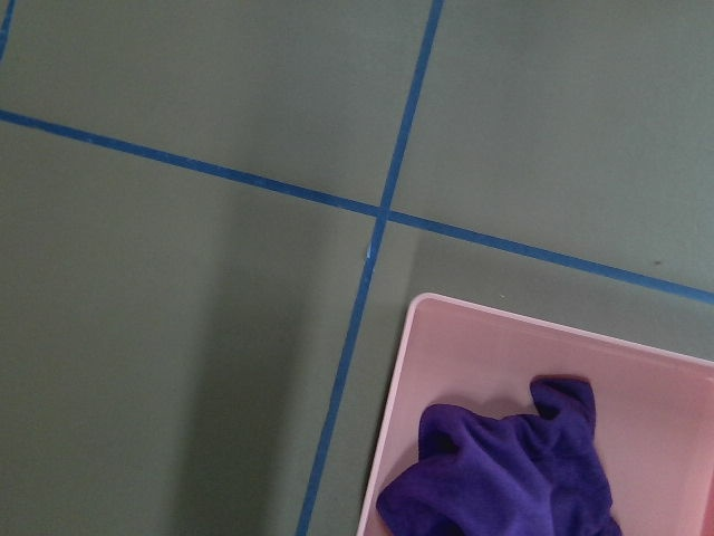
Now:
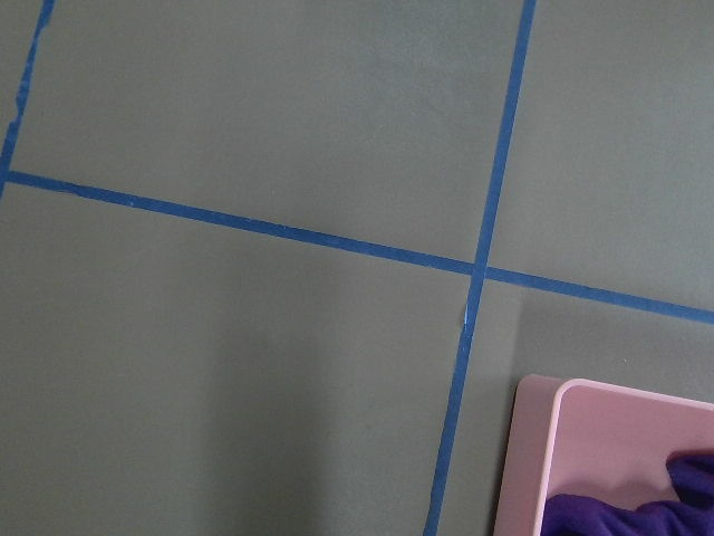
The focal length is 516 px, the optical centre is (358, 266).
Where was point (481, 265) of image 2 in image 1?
[385, 208]
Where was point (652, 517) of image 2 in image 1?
[504, 422]
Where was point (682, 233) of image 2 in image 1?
[561, 190]
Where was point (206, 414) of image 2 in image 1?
[145, 322]
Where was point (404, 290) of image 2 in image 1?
[318, 227]
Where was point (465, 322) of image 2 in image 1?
[368, 256]
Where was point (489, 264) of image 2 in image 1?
[392, 208]
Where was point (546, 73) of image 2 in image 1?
[453, 44]
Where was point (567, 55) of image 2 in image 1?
[473, 29]
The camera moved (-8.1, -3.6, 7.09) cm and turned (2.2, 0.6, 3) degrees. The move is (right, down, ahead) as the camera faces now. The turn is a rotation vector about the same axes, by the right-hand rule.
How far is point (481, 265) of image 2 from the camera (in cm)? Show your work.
Same point in image 1: (385, 208)
Lens distortion: small
Without the rotation = (385, 208) rotated by (-2.2, -0.6, -3) degrees = (377, 227)
Disparity in x = 377 − 481 = -104 px
Pixels from centre = 377 − 358 = 19 px
Depth = (focal length × move right − pixels from centre × move ahead) / disparity = (516 × (-8.1) − 19 × 7.09) / (-104) = (-4179.6 − 134.71) / (-104) = -4314.31 / (-104) = 41.5 cm
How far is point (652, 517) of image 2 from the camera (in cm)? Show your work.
Same point in image 1: (504, 422)
Lens distortion: small
Without the rotation = (504, 422) rotated by (-2.2, -0.6, -3) degrees = (508, 436)
Disparity in x = 508 − 652 = -144 px
Pixels from centre = 508 − 358 = 150 px
Depth = (focal length × move right − pixels from centre × move ahead) / disparity = (516 × (-8.1) − 150 × 7.09) / (-144) = (-4179.6 − 1063.5) / (-144) = -5243.1 / (-144) = 36.4 cm
